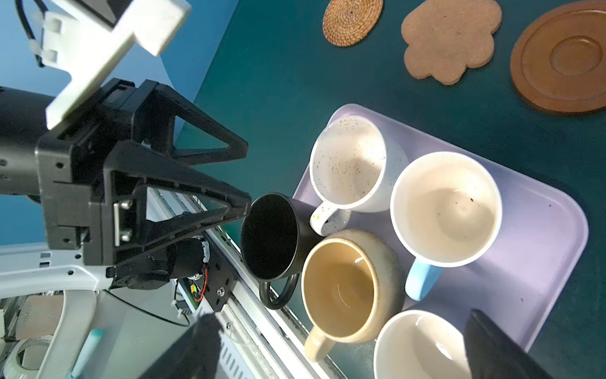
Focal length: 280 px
The camera is separated from the surface at column 451, row 341 by 273 mm.
The distance between the lens and the surface at column 306, row 319 is 395 mm.
The estimated depth of the surface at column 290, row 9 from the camera is 515 mm.
From the camera's viewpoint, the farther of the surface at column 445, row 205 and the surface at column 268, row 51 is the surface at column 268, row 51.
From the surface at column 268, row 51 to the surface at column 451, row 341 it is 514 mm.
The range from the camera to the surface at column 308, row 183 is 421 mm.
Measured from the camera, the surface at column 282, row 343 is 413 mm away.
